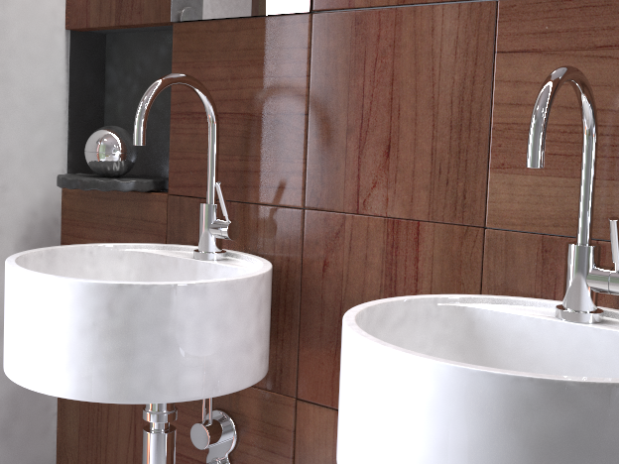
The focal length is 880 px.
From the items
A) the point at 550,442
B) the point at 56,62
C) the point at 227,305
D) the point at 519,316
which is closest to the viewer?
the point at 550,442

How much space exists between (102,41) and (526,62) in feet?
3.30

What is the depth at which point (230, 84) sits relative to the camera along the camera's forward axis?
1.52 m

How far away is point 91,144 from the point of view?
65.2 inches

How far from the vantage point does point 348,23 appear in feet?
4.48

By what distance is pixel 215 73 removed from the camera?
5.04 feet

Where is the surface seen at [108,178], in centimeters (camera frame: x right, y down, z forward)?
(-38, -10, 166)

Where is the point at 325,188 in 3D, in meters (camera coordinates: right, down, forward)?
(0.03, -0.07, 1.41)

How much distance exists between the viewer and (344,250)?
140 centimetres

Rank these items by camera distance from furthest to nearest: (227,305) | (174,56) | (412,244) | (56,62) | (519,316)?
(56,62) → (174,56) → (412,244) → (227,305) → (519,316)

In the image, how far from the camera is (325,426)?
1.45 meters

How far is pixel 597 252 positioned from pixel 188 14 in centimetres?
83

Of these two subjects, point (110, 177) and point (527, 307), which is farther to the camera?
point (110, 177)

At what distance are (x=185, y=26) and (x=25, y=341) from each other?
65 centimetres

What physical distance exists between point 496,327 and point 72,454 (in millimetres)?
1054

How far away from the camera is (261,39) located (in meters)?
1.47

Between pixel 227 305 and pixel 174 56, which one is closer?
pixel 227 305

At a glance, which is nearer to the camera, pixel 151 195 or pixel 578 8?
pixel 578 8

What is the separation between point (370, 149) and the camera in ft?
4.46

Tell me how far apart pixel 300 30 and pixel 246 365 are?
1.79ft

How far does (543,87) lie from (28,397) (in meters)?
1.27

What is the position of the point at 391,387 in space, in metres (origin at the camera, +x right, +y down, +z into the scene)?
(0.08, 0.15, 0.89)

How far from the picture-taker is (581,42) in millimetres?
1159
